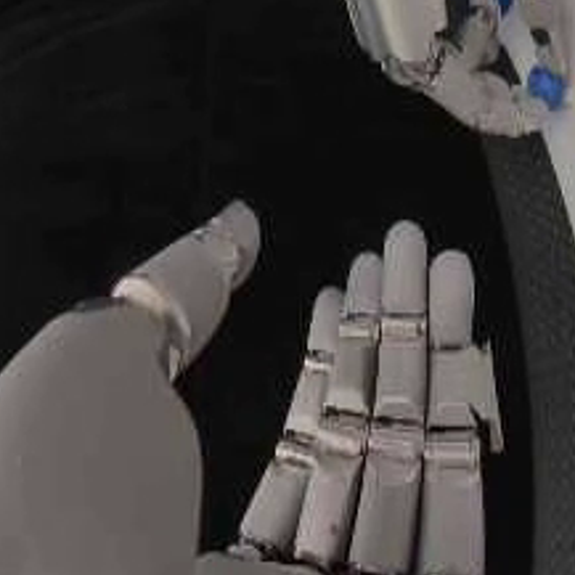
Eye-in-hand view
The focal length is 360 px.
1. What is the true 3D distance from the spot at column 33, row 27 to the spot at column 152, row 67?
approx 70.7cm
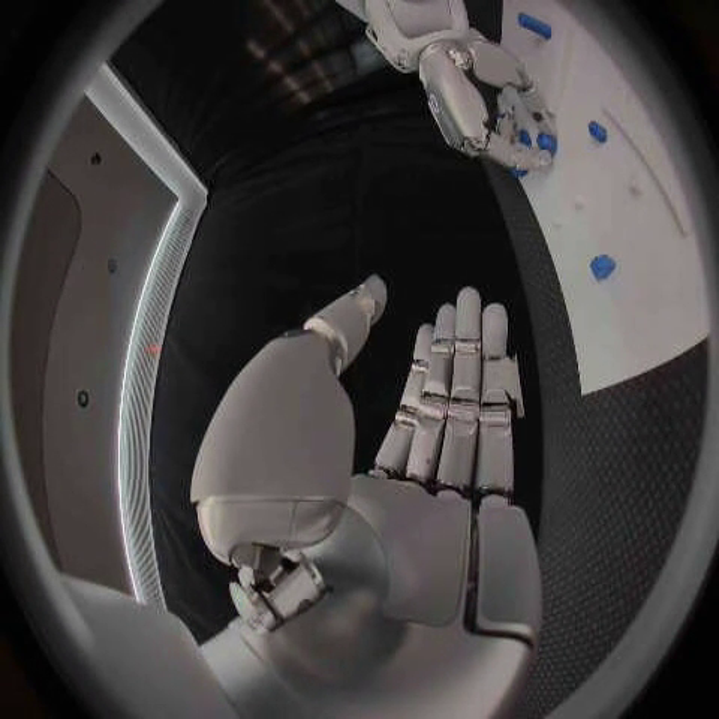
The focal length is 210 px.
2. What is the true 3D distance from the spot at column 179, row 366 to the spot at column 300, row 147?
approx 128.5cm
